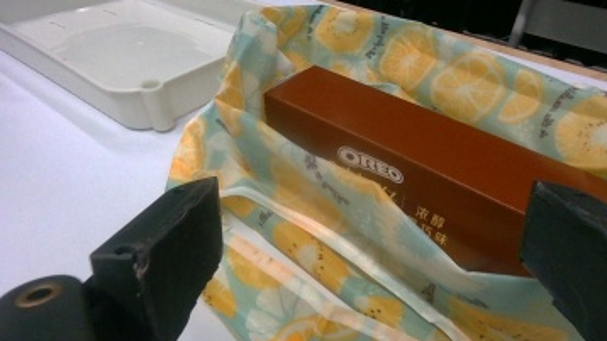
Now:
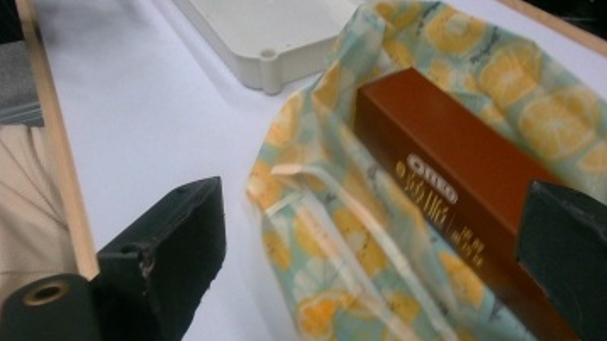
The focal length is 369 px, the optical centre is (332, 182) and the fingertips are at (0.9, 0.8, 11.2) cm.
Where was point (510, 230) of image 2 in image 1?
[475, 192]
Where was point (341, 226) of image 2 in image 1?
[285, 245]
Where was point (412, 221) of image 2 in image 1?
[374, 198]
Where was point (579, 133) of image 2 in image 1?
[489, 90]
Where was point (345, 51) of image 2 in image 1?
[241, 52]
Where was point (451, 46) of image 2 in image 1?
[345, 45]
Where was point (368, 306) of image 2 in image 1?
[346, 323]
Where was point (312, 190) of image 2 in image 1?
[239, 218]
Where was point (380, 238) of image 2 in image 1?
[334, 243]
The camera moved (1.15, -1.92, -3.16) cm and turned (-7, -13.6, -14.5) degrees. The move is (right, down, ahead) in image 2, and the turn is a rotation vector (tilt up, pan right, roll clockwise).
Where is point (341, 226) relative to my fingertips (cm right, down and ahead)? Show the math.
Match in image 1: (285, 245)
Lens distortion: small
With the camera's turn undone = (285, 245) rotated by (7, 13.6, 14.5) degrees = (364, 197)
Shift in y = 197 − 226 = -29 px
Pixels from centre = 197 − 182 = 15 px
Depth = (focal length × move down − pixels from centre × move ahead) ÷ shift = (369 × (-1.92) − 15 × (-3.16)) ÷ (-29) = (-708.48 − (-47.4)) ÷ (-29) = -661.08 ÷ (-29) = 22.8 cm
Right of the camera = (x − centre x) × depth ÷ focal length = (341 − 332) × 22.8 ÷ 369 = 0.6 cm
Down from the camera = (y − centre y) × depth ÷ focal length = (226 − 182) × 22.8 ÷ 369 = 2.7 cm
From the fingertips = (right, down, depth) − fingertips = (0.6, 2.7, 22.8) − (0.9, 0.8, 11.2) = (-0.3, 1.9, 11.6) cm
If I closed now, would that point be between the fingertips? no
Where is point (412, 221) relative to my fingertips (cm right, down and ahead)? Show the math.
Match in image 1: (374, 198)
Lens distortion: small
With the camera's turn undone = (374, 198) rotated by (7, 13.6, 14.5) degrees = (466, 175)
Shift in x = 466 − 412 = 54 px
Pixels from centre = 466 − 332 = 134 px
Depth = (focal length × move right − pixels from centre × move ahead) ÷ shift = (369 × 1.15 − 134 × (-3.16)) ÷ 54 = (424.35 − (-423.44)) ÷ 54 = 847.79 ÷ 54 = 15.7 cm
Right of the camera = (x − centre x) × depth ÷ focal length = (412 − 332) × 15.7 ÷ 369 = 3.4 cm
Down from the camera = (y − centre y) × depth ÷ focal length = (221 − 182) × 15.7 ÷ 369 = 1.7 cm
From the fingertips = (right, down, depth) − fingertips = (3.4, 1.7, 15.7) − (0.9, 0.8, 11.2) = (2.5, 0.9, 4.5) cm
If I closed now, would that point be between the fingertips? no
